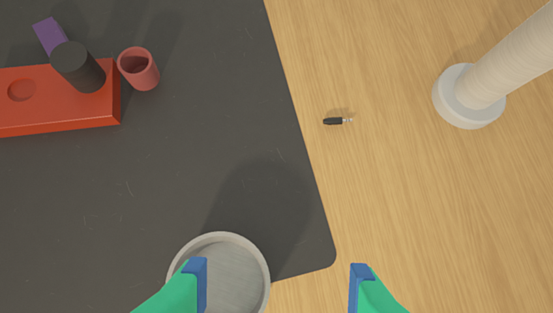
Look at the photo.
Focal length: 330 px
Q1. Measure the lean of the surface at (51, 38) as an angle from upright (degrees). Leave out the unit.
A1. 90

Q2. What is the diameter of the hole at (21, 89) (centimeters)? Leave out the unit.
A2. 3.4

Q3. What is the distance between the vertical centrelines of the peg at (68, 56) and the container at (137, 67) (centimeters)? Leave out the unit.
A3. 6.0

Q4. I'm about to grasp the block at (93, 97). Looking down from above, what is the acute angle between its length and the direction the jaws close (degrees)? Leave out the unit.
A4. 10

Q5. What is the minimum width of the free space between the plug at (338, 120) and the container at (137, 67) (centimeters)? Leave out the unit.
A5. 22.2

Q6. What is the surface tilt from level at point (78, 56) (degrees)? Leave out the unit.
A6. 0

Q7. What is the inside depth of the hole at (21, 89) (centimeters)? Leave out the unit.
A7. 0.3

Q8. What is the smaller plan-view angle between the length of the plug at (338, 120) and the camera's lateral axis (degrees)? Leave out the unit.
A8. 4

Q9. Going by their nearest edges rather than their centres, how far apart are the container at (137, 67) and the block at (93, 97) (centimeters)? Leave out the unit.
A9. 1.1

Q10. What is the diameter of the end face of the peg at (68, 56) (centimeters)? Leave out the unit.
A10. 4.0

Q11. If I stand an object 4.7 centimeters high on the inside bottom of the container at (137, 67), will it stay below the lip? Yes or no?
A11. no

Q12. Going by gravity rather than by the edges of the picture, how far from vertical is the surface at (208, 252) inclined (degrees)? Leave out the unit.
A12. 90

